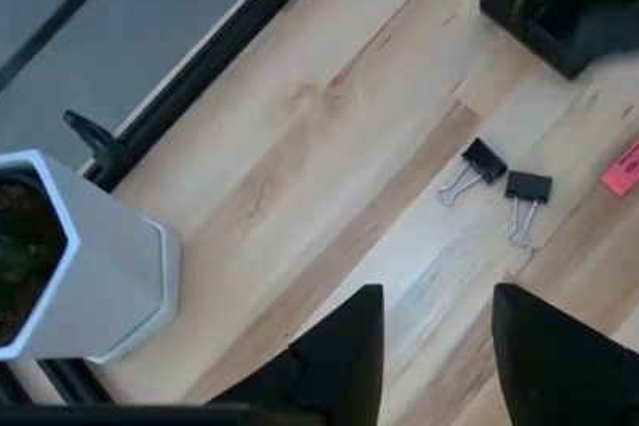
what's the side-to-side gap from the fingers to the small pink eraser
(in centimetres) Just about 17.0 cm to the right.
